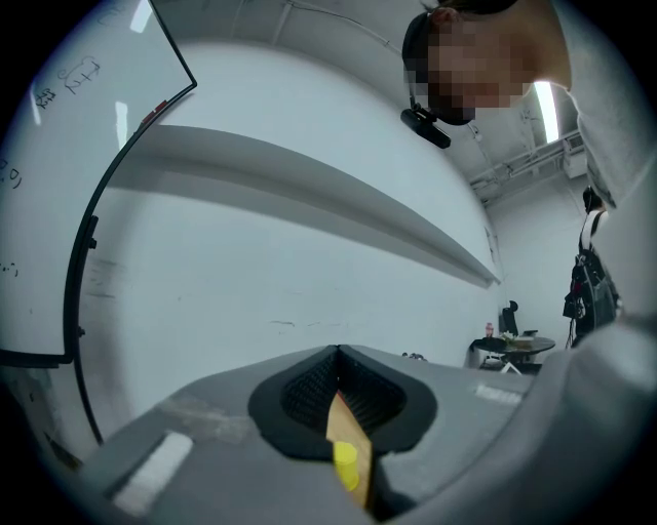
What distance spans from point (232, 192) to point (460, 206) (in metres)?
1.61

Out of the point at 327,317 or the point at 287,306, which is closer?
the point at 287,306

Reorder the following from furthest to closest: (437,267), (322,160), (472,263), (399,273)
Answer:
(472,263)
(437,267)
(399,273)
(322,160)

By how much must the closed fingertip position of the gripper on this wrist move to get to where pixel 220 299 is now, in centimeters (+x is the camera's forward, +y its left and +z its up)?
(26.6, 32.9, -3.9)

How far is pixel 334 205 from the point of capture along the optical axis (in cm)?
62.1

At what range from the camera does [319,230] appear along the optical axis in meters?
0.57

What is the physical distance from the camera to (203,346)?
0.33m

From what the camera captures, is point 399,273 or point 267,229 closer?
point 267,229

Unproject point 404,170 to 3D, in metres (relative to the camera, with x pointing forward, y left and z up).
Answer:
(0.676, -0.366, 0.498)

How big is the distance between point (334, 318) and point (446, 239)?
2.717 feet

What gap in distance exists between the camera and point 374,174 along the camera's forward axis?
53.5cm

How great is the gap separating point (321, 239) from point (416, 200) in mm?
497

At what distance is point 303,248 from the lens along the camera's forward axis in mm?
526

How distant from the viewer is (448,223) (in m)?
0.81

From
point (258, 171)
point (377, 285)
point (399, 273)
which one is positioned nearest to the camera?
point (258, 171)

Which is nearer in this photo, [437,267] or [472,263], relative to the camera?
[437,267]

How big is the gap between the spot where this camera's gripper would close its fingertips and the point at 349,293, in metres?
0.47

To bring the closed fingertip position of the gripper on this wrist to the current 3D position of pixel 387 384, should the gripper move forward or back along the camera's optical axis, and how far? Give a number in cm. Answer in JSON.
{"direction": "back", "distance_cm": 4.8}

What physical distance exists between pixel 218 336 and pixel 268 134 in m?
0.61

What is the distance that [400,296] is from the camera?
711 millimetres

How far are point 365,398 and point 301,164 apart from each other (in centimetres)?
56.3

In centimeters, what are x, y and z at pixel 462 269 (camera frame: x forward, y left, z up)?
(120.1, -120.4, -1.6)

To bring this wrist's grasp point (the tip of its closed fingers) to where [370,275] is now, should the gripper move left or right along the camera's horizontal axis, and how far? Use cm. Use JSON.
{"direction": "right", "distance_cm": 14.6}

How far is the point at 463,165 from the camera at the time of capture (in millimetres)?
1609

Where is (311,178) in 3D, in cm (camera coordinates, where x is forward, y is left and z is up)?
(50.3, 7.8, 31.6)

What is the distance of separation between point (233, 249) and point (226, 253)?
0.03 m

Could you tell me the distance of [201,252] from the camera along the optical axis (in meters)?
0.37
